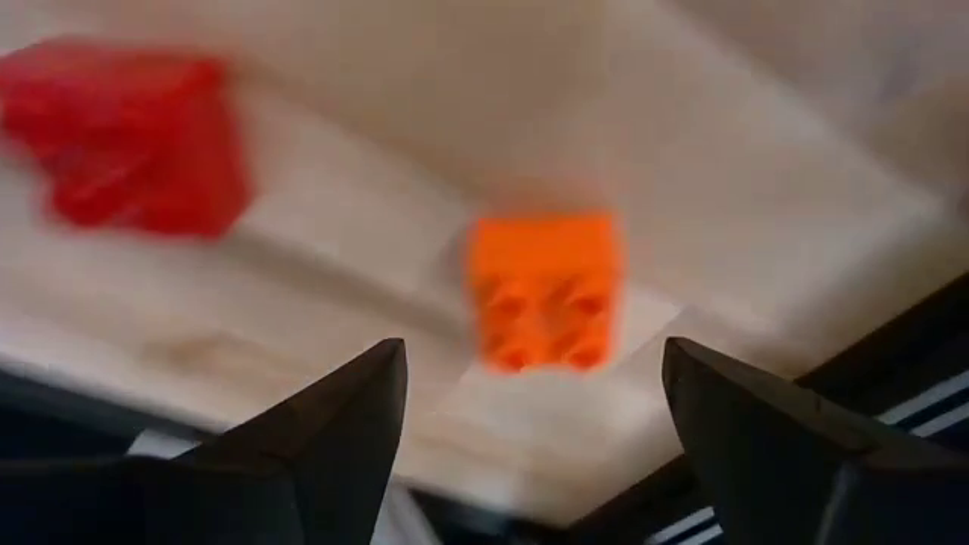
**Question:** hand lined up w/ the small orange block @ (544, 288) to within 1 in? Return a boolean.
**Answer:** true

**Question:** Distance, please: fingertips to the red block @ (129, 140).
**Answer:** 90 mm

